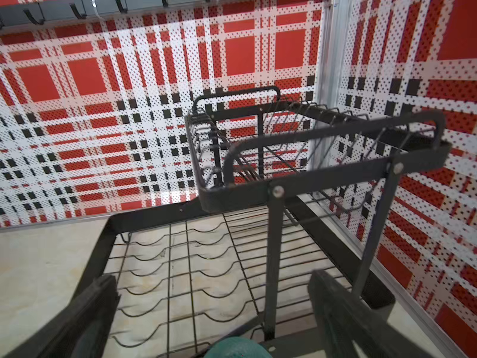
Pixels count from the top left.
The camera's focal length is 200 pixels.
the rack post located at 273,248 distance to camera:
16.4 centimeters
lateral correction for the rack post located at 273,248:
right
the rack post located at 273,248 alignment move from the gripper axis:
5.0 centimeters right; 3.6 centimeters down
